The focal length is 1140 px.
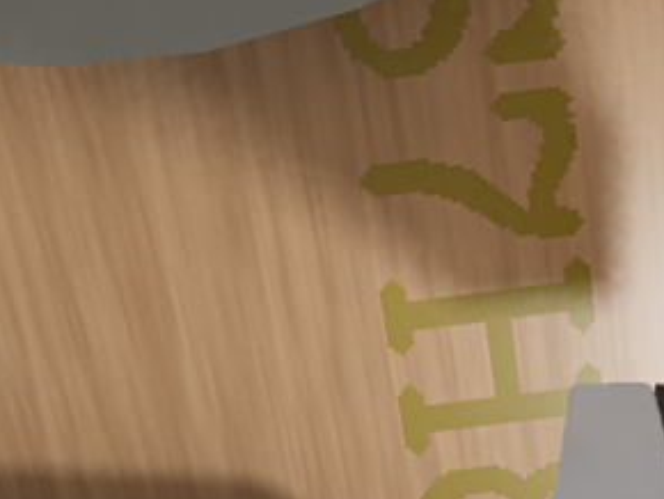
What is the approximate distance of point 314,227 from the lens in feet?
0.472

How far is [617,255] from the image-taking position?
0.140 meters

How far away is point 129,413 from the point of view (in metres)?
0.155

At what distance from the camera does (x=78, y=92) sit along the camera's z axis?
142 millimetres

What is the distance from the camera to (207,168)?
0.143 m

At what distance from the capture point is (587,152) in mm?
137
